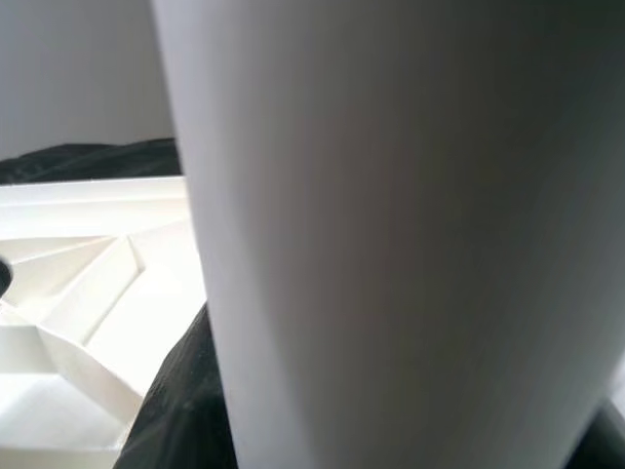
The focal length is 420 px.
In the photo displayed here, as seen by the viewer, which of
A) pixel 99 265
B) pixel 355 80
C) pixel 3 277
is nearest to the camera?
pixel 355 80

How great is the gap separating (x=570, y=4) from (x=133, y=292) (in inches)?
10.47

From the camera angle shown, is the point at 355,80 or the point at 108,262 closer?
the point at 355,80

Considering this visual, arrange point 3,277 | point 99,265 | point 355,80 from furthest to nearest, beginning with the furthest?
point 99,265 → point 3,277 → point 355,80

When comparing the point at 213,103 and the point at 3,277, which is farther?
the point at 3,277

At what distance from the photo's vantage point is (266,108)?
0.144 ft

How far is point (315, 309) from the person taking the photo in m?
0.050

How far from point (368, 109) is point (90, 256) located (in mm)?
287

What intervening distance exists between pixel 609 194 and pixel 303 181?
32 millimetres

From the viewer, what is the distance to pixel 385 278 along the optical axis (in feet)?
0.153

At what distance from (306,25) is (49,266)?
289 mm

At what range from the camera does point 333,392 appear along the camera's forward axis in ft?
0.176

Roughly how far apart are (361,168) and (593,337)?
0.037 meters

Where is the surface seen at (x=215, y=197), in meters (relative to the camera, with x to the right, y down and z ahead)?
(-0.012, -0.005, 0.053)

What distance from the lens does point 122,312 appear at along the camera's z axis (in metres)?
0.240

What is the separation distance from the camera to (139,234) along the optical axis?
29.6 centimetres

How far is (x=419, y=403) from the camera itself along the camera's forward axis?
5.4cm

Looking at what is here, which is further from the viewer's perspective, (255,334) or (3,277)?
(3,277)

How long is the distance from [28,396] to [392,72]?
21.9 cm

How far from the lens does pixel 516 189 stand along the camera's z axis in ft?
0.139

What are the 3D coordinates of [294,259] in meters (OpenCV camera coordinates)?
(-0.002, 0.003, 0.049)

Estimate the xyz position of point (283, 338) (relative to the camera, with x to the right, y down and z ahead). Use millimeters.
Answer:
(-4, 13, 53)

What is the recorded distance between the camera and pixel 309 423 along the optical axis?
57 mm
